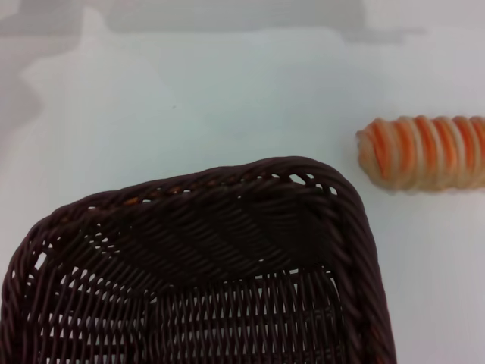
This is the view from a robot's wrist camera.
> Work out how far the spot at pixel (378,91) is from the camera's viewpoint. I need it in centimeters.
about 44.2 cm
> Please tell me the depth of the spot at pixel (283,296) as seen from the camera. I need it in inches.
about 11.9 in
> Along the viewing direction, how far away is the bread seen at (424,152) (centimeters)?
about 36.6 cm
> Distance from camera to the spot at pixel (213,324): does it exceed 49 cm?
no
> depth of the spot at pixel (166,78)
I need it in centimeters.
about 42.6 cm
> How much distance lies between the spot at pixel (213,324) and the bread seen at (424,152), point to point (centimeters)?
about 21.0 cm
